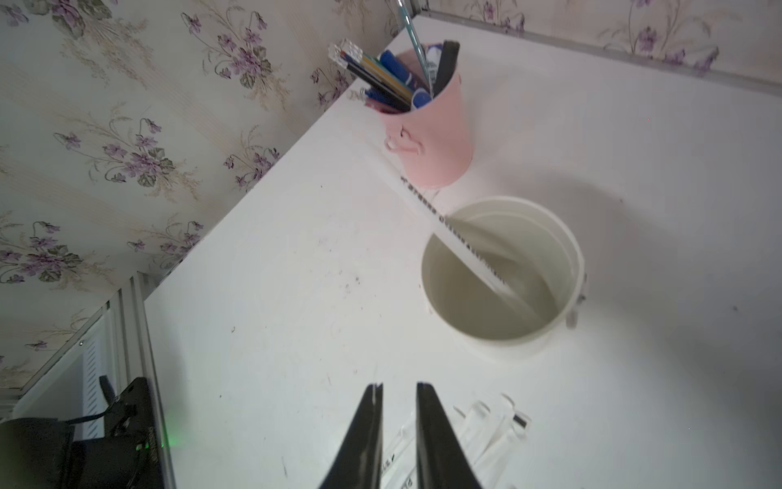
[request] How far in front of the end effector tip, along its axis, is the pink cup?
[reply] 23.2 cm
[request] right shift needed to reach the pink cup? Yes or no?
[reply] yes
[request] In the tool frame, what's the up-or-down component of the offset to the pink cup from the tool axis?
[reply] 5.5 cm up
